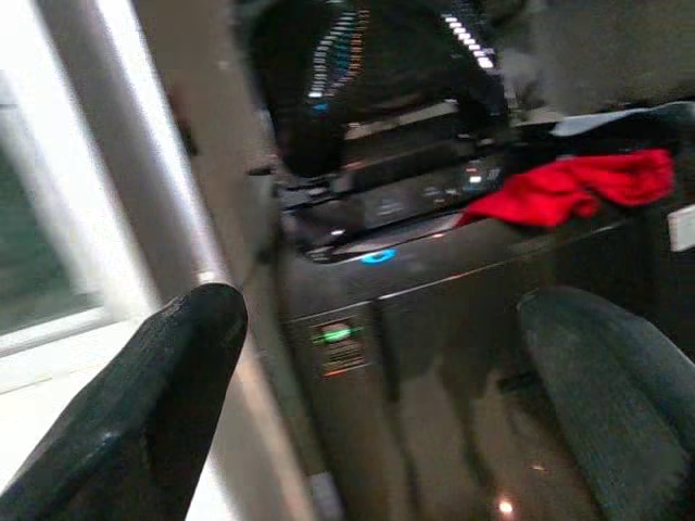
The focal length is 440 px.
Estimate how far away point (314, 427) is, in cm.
49.8
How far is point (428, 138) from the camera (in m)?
0.812
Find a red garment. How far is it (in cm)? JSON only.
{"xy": [558, 190], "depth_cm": 46.8}
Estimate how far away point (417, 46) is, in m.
0.765
